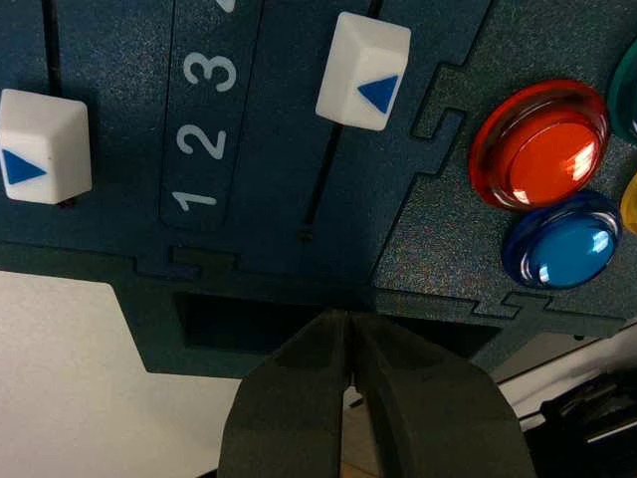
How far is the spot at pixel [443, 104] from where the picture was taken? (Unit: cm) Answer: 8.5 cm.
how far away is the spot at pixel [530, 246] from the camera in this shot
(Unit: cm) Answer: 10.5 cm.
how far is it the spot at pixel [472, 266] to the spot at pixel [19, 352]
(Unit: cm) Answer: 24.4 cm.
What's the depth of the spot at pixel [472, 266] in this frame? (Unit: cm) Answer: 11.3 cm.
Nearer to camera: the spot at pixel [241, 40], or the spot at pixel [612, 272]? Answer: The spot at pixel [241, 40].
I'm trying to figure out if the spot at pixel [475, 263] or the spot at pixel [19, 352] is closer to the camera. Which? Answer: The spot at pixel [475, 263].
